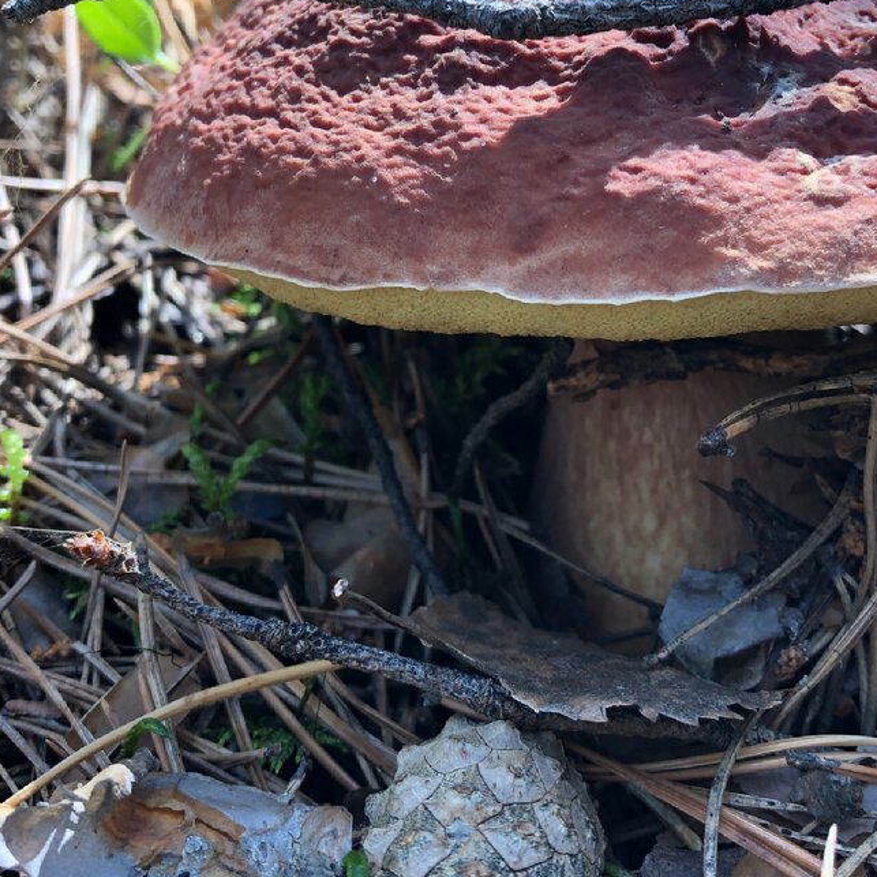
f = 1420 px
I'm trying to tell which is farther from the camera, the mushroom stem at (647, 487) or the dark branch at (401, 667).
the mushroom stem
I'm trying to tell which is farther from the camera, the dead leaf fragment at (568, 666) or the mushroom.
the dead leaf fragment
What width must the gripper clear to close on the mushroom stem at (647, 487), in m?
around 0.041 m
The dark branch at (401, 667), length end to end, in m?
around 0.079 m
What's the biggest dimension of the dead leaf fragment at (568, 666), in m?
around 0.048 m
